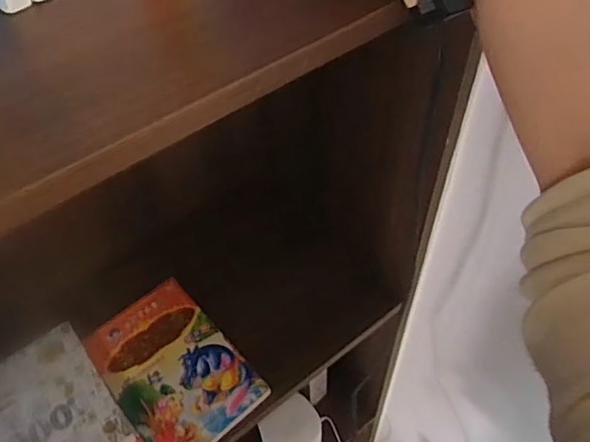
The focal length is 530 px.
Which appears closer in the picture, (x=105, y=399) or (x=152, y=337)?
(x=105, y=399)

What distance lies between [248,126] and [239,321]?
31.0 cm

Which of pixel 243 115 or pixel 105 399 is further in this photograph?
pixel 243 115

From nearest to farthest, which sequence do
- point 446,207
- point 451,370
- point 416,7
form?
point 416,7, point 446,207, point 451,370

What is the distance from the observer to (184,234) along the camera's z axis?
0.831 meters

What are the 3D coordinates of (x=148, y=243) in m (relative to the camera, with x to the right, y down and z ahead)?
(-0.228, 0.035, 0.826)

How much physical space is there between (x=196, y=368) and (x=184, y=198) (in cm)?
28.7

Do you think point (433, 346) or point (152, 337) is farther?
point (433, 346)

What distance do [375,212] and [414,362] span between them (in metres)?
0.258

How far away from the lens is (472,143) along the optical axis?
1.583 ft

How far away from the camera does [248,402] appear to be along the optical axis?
59.7 cm

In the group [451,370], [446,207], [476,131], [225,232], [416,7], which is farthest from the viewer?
[225,232]

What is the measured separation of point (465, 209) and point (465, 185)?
3.5 centimetres

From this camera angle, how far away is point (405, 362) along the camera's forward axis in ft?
2.743

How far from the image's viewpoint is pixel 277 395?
0.855 m

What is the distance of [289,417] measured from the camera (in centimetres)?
89.7

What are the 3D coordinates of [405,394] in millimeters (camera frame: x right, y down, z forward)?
(184, 288, 905)

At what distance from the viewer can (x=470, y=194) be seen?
53.5cm

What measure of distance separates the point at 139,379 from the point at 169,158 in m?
0.330

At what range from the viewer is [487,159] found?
1.579 feet

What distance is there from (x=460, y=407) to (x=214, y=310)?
0.392 meters

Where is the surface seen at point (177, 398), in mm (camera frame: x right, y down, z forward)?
(-133, 199, 605)

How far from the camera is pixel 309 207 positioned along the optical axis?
0.762 meters
